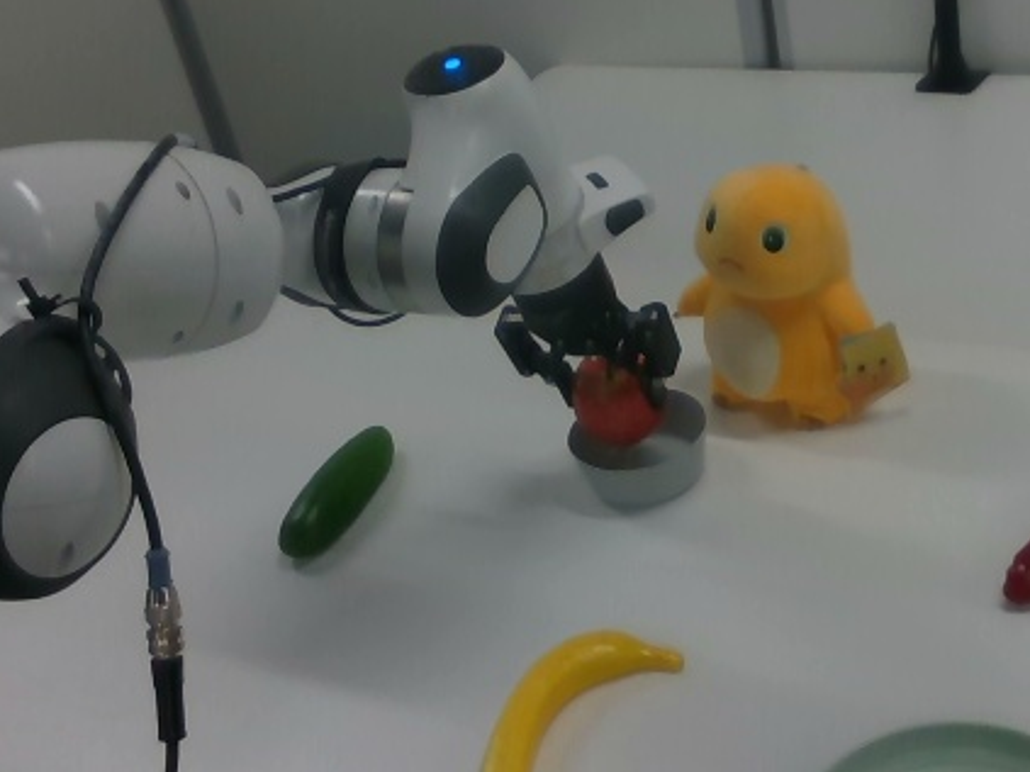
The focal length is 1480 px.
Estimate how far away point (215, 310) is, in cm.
72.9
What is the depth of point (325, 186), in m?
0.968
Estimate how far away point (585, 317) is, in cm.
109.8
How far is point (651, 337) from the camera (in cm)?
112.1
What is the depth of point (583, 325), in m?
1.101
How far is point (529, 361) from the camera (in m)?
1.191
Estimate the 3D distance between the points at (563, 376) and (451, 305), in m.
0.272
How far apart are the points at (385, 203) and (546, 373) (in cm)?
28.8
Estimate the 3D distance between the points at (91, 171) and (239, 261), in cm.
8.4
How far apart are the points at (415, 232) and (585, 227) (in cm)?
16.1
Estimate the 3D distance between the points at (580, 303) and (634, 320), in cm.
5.4
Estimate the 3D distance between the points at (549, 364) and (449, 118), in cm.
28.3
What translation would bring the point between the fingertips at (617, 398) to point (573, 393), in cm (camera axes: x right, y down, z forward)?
-3.6, -0.4, 0.5
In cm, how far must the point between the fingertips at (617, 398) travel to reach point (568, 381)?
4.2
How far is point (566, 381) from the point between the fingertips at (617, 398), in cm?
4.5
